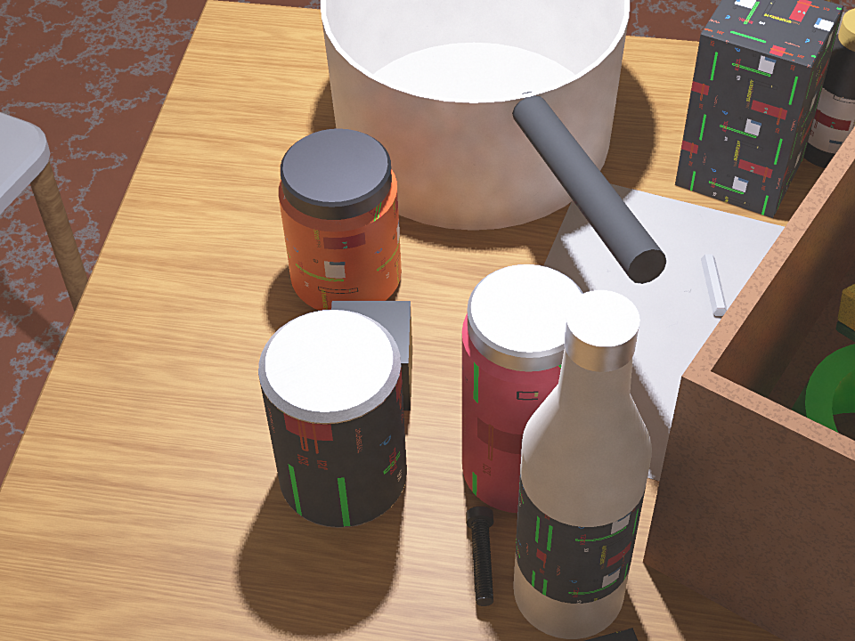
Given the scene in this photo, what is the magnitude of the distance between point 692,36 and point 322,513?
172.2 centimetres

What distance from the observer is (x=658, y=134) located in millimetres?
958

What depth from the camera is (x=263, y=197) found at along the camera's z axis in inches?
36.47

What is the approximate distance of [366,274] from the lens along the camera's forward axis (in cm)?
82.7

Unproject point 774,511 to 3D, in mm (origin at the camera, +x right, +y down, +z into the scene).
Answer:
(164, 90, 638)

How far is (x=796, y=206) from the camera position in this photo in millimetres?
911

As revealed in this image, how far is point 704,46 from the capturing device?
2.722 feet

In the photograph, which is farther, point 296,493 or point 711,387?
point 296,493

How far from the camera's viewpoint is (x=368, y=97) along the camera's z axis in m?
0.844

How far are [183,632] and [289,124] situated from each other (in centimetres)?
40.0

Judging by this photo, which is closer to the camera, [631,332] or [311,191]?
[631,332]

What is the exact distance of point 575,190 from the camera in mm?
747

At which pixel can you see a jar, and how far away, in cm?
(508, 371), 66.3 cm

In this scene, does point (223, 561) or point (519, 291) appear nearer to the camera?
point (519, 291)

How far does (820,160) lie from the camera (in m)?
0.930

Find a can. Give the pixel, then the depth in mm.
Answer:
(336, 417), 675 mm

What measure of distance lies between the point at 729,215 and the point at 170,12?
5.423 feet

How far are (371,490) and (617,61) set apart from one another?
32.7 cm

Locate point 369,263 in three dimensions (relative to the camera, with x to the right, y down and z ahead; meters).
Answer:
(-0.036, -0.035, 0.820)
